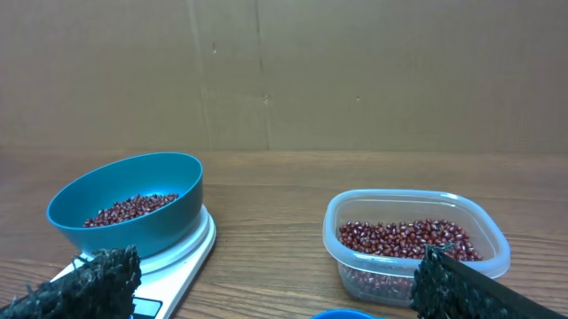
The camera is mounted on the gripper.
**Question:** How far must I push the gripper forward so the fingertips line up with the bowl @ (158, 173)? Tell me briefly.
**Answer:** 293 mm.

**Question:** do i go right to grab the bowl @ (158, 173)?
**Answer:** No

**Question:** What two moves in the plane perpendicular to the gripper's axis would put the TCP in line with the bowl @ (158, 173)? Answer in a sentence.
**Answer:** Shift 179 mm left and 120 mm down.

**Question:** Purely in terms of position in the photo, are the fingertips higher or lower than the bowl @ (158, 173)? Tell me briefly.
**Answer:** The fingertips are lower in the photo.

